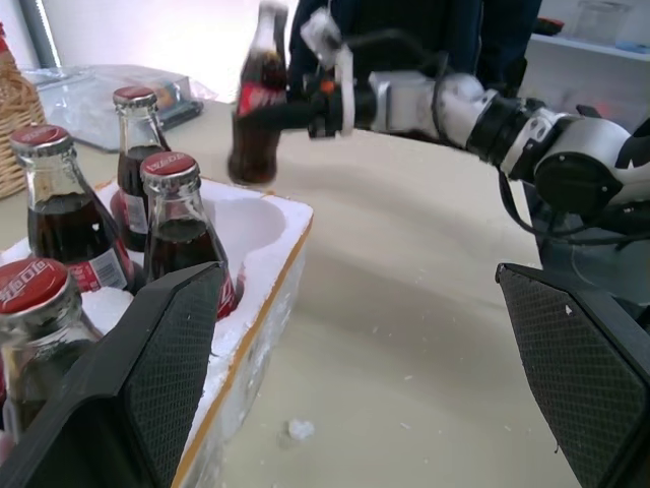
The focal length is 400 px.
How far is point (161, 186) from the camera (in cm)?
19.9
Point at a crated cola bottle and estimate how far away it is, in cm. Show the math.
Position in the image: (242, 172)
Edges: (240, 91), (285, 97)
Size in pixels = sqrt((285 - 240)**2 + (97 - 91)**2) = 45 px
Actual size ~ 4.1 cm
Depth = focal length * actual size / size in pixels = 400 * 4.1 / 45 = 36.4 cm
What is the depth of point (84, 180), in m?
0.237
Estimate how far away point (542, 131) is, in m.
0.331
